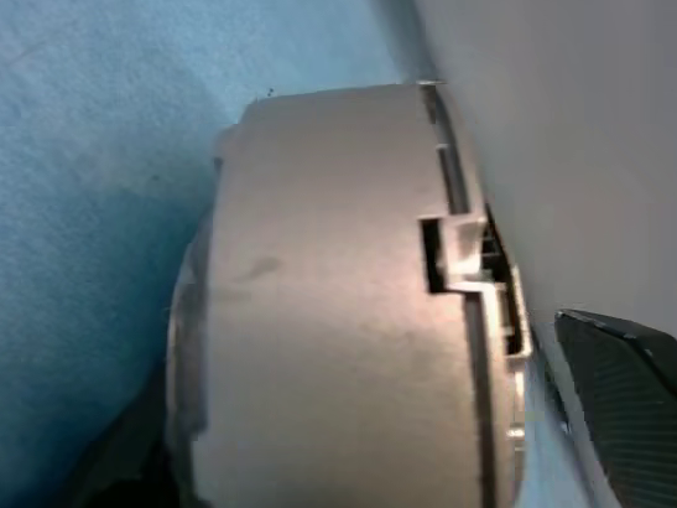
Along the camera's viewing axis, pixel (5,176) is 7.9 cm out.
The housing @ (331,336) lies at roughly 5.9 cm from the camera.
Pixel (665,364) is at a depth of 6.8 cm.
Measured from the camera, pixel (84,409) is 8.0 cm away.
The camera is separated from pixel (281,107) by 7.9 cm.
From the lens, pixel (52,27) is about 9.1 cm away.
